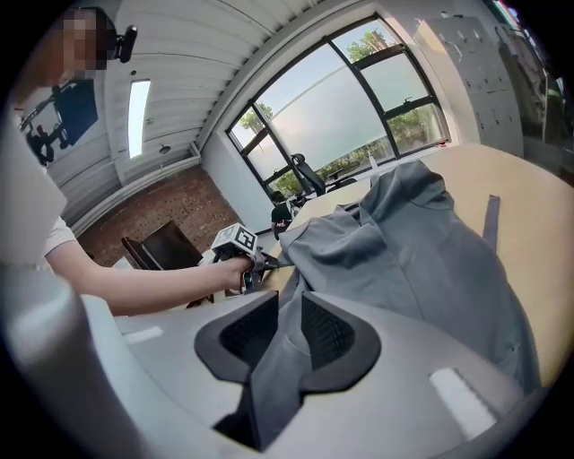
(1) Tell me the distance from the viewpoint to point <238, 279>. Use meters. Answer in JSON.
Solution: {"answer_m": 0.265}
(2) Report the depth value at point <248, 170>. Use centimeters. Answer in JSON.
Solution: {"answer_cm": 270.2}
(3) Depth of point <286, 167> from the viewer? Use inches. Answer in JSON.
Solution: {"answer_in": 96.3}
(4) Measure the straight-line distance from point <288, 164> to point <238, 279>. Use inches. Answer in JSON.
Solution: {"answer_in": 97.7}
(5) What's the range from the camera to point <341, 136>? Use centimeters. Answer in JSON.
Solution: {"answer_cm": 179.7}
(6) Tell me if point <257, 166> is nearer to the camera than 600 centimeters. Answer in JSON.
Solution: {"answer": true}
